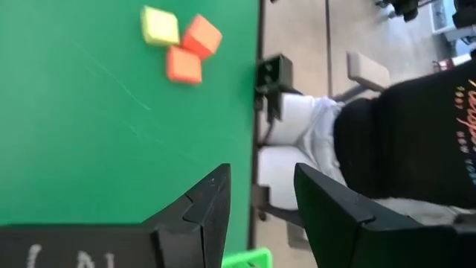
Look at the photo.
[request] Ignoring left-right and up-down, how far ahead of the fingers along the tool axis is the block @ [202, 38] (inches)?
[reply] 6.6 inches
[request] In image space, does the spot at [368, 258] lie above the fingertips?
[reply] no
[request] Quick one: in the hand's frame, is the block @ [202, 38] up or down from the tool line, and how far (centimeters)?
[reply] up 6.6 centimeters
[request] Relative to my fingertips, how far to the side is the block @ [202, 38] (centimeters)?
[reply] left 4.9 centimeters
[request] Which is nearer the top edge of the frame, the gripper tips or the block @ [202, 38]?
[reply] the block @ [202, 38]
